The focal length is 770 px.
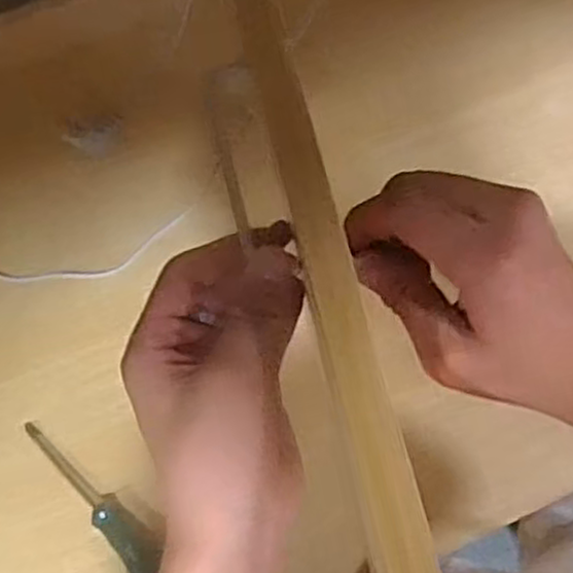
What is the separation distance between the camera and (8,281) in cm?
69.2

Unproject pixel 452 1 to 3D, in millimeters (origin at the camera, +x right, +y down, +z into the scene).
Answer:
(172, -294, 790)

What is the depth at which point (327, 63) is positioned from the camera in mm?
765

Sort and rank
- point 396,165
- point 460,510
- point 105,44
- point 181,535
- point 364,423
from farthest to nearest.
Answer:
1. point 105,44
2. point 396,165
3. point 460,510
4. point 181,535
5. point 364,423

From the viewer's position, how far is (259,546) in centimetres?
30.1

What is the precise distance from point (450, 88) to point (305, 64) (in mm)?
149

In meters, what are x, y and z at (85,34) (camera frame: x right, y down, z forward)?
(-0.226, -0.286, 0.893)

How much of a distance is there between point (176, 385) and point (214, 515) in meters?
0.052

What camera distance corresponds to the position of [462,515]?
0.622 metres

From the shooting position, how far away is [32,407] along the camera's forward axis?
673mm

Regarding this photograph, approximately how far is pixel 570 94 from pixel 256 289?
0.562 metres

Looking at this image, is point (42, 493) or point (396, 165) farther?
point (396, 165)

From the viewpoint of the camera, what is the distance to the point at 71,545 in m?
0.655

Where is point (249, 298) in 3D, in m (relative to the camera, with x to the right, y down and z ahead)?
(-0.014, 0.005, 0.306)

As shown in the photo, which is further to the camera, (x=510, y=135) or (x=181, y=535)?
(x=510, y=135)

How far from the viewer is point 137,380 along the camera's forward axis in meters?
0.316

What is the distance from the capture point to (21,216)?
2.514 ft

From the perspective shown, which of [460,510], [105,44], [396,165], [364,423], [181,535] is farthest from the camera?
[105,44]

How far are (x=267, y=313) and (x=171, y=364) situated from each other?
4.5cm

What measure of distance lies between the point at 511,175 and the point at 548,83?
0.332ft

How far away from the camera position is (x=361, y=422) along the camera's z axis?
264 millimetres

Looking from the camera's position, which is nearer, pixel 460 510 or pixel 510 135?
pixel 460 510

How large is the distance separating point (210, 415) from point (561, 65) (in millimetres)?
618
